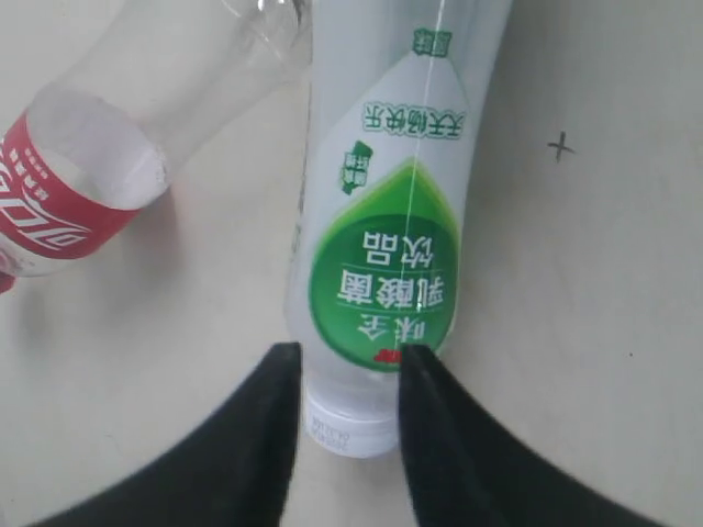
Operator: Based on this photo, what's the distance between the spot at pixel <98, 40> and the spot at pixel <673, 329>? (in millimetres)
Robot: 278 millimetres
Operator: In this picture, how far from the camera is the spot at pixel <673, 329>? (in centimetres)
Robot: 19.4 centimetres
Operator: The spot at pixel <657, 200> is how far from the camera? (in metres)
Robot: 0.187 metres
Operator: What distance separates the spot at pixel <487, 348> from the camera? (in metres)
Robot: 0.221 metres
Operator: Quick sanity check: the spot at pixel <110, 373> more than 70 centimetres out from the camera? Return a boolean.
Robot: false
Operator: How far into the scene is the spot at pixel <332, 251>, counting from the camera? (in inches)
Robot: 6.7 inches
